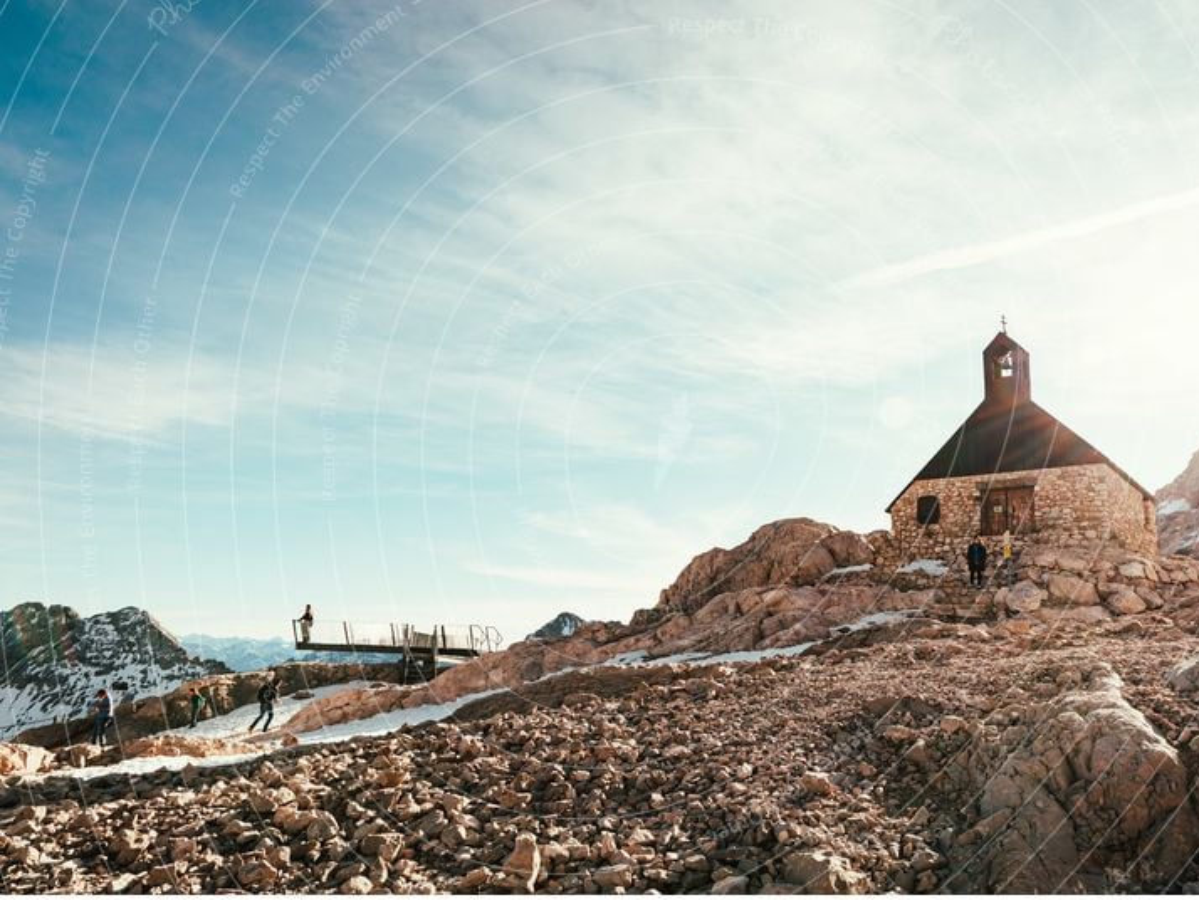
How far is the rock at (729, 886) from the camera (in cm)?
749.2
